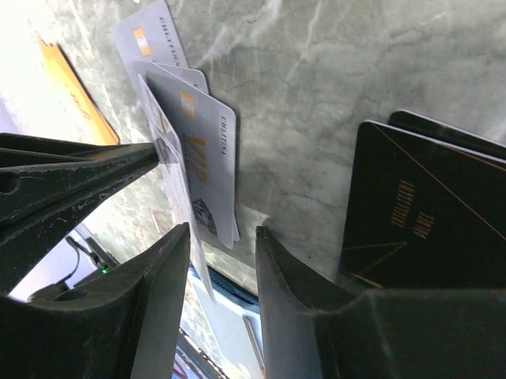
Q: If someone behind the camera can't find the silvery-white credit card located at (202, 118), should I say check to the left or right of the black card located at (455, 221)?
A: left
Q: The black card located at (455, 221) would end up on which side, right or left, if the picture were turned through 360°?
A: right
